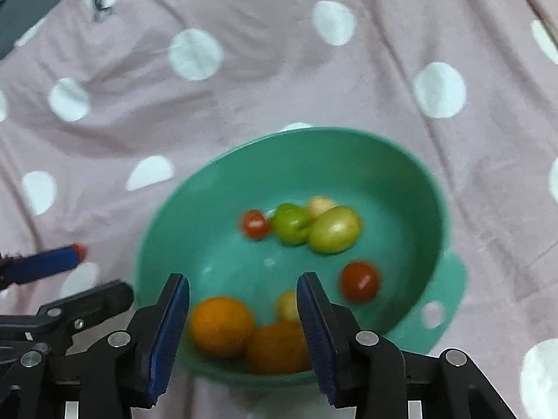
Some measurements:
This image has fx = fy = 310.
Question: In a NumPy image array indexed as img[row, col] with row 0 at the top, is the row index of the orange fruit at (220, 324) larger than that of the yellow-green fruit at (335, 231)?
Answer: yes

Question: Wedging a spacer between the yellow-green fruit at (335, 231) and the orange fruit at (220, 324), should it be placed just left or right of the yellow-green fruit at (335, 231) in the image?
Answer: left

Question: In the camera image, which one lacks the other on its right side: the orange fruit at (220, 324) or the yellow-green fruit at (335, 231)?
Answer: the yellow-green fruit

